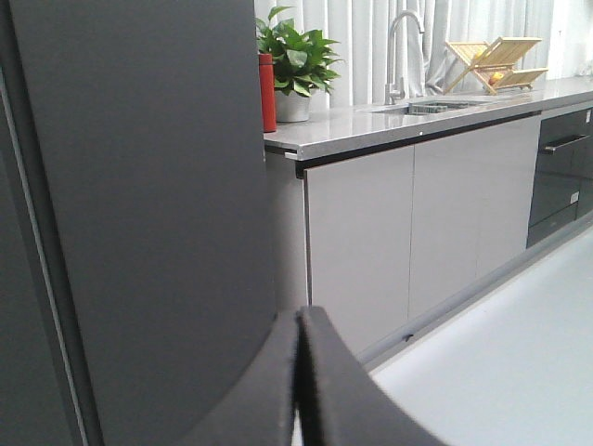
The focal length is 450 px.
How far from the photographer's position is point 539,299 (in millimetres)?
1799

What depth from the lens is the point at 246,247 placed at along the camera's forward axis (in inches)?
36.96

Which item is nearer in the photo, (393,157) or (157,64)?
(157,64)

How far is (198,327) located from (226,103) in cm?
43.3

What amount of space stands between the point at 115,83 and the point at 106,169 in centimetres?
13.4

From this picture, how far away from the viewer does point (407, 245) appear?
5.262 ft

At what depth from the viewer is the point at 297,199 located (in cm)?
123.8

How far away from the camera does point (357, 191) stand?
1379 mm

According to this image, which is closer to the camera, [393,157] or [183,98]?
[183,98]

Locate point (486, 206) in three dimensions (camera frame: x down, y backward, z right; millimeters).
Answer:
(-69, -1931, 808)

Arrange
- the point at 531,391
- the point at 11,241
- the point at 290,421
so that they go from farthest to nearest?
the point at 531,391 → the point at 11,241 → the point at 290,421

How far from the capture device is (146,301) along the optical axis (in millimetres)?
818

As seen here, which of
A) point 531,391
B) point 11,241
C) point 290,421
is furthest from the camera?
point 531,391

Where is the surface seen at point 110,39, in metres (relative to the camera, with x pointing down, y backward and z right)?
(-0.275, -0.683, -0.278)

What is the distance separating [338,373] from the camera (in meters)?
0.083

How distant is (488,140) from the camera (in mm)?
1839

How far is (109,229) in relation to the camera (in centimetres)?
74.5

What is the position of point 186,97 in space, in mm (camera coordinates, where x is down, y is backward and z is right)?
(-217, -783, -189)

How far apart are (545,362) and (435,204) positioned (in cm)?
61.8

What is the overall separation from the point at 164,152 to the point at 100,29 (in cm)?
20.6

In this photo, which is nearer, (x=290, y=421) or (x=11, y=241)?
(x=290, y=421)

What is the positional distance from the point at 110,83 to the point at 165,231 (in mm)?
262

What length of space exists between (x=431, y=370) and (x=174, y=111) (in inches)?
44.11
